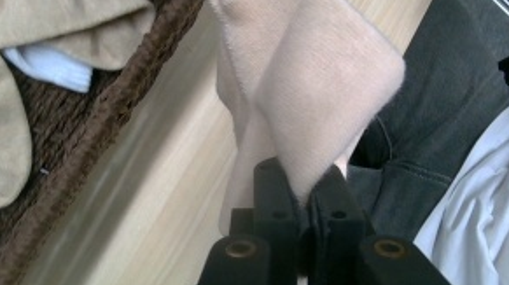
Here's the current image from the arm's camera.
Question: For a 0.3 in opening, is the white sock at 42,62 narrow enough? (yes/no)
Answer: no

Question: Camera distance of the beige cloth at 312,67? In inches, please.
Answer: 3.8 in

